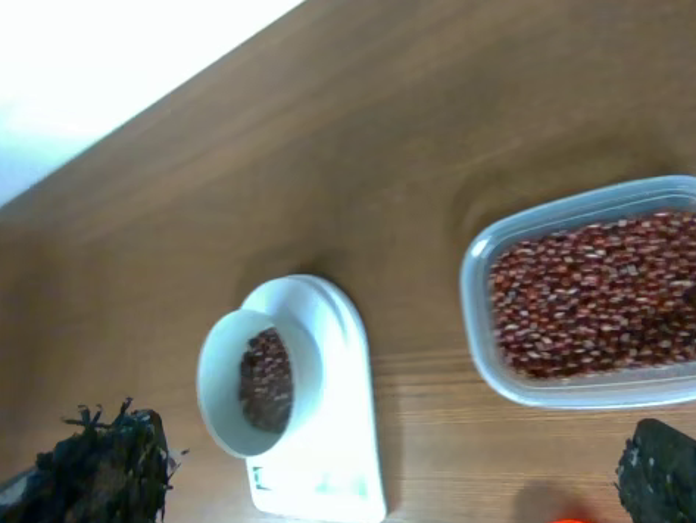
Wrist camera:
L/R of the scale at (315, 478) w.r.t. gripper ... Left.
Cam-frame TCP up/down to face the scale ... Down.
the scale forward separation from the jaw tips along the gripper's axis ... 23.9 cm.
